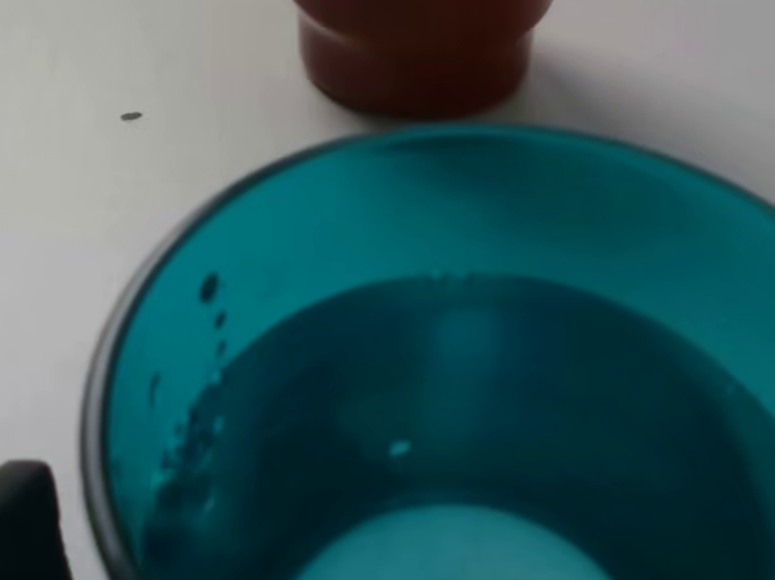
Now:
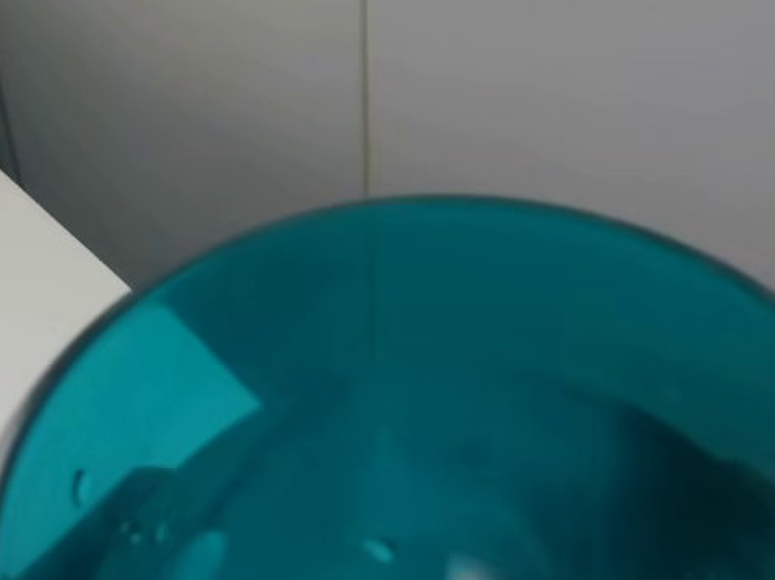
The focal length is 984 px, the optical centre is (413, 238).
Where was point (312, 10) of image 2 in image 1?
out of view
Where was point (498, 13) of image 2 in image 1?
out of view
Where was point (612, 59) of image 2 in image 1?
out of view
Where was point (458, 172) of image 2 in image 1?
out of view
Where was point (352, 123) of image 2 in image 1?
out of view
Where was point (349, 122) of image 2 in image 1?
out of view
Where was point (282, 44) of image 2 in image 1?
out of view
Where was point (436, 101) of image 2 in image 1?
out of view
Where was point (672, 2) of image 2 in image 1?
out of view
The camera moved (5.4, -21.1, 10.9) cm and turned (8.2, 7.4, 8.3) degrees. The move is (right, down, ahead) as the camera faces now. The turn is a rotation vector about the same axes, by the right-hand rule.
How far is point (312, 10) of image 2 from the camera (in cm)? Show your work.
In image 1: out of view, so can't triangulate
Estimated depth ≈ 42.0 cm
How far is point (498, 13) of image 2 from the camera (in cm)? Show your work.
In image 1: out of view, so can't triangulate
Estimated depth ≈ 35.2 cm
